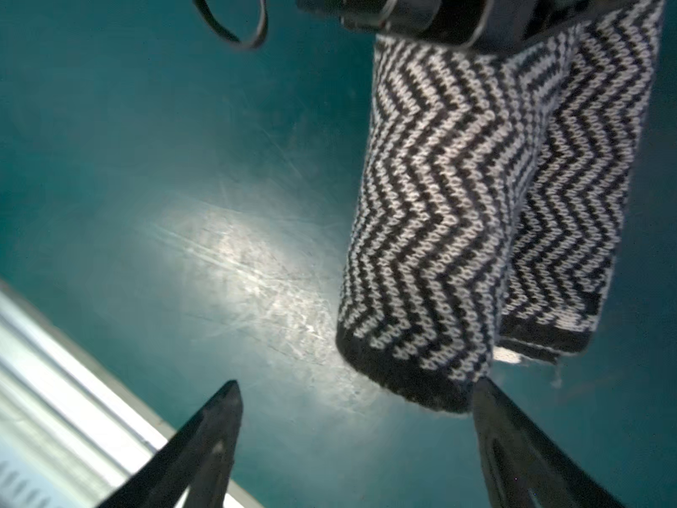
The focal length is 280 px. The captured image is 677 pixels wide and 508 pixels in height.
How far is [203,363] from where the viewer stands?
0.745 ft

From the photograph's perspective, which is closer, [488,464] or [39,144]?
[488,464]

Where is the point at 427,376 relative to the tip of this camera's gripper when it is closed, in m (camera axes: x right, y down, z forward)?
(0.026, -0.003, 0.015)

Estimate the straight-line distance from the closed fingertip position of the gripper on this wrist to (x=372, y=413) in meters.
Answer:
0.142

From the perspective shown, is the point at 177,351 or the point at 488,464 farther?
the point at 177,351

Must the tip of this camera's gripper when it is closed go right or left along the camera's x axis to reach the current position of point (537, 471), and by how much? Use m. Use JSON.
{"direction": "right", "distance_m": 0.040}

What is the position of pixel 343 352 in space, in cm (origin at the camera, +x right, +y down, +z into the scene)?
(0.3, 4.1, 13.0)

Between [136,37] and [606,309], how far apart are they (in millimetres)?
380

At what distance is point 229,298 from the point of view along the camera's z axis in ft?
0.717

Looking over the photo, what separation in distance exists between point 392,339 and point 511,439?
48 millimetres

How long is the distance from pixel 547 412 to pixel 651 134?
0.647 feet

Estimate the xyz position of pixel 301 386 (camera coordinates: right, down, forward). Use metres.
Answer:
(-0.027, 0.093, 0.223)

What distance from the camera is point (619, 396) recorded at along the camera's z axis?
0.671ft

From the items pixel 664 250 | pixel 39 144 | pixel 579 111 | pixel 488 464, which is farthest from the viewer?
pixel 39 144

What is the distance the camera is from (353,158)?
19.9cm

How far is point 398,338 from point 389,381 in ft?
0.056

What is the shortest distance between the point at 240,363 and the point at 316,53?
0.217 m

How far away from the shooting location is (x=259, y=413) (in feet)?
0.749

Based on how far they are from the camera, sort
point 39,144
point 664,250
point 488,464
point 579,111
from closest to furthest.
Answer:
point 488,464 < point 579,111 < point 664,250 < point 39,144

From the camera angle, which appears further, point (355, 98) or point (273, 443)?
point (273, 443)

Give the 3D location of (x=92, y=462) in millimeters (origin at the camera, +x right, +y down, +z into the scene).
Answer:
(-197, 156, 245)

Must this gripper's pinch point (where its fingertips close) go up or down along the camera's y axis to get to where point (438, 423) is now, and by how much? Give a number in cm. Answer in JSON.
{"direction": "down", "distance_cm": 7.2}

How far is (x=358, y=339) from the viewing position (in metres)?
0.123

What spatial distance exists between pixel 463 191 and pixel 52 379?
1.067 feet

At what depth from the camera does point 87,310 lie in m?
0.230

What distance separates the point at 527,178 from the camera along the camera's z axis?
11.5 cm

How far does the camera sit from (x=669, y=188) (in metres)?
0.185
